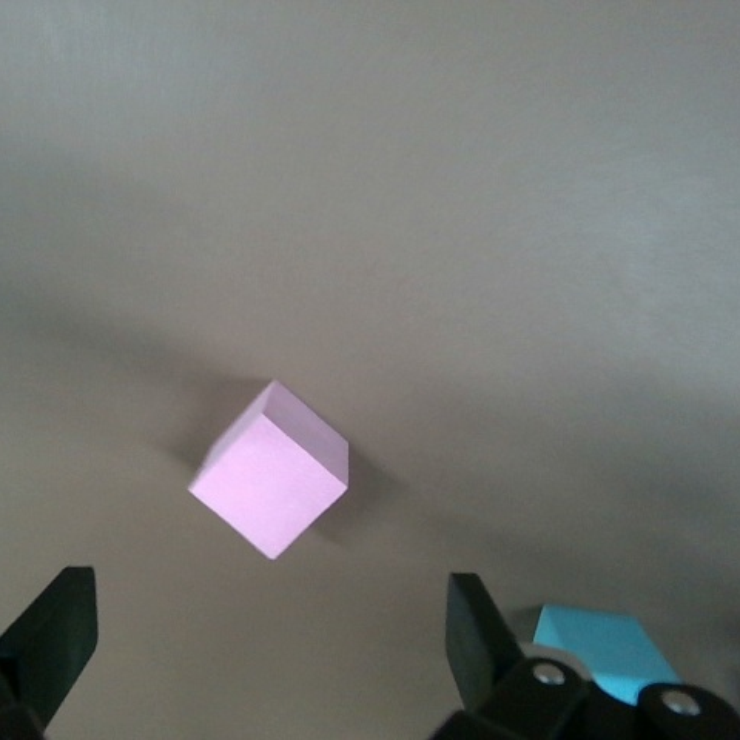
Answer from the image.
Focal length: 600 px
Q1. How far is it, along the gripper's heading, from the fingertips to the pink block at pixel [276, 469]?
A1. 14.2 cm.

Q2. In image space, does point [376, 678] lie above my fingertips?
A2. No.

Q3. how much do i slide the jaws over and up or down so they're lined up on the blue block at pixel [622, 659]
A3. 18.6 cm to the right, 11.2 cm down.

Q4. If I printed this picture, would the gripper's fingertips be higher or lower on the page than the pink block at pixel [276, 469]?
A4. Lower.

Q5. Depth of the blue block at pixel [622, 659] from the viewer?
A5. 33.5 cm.

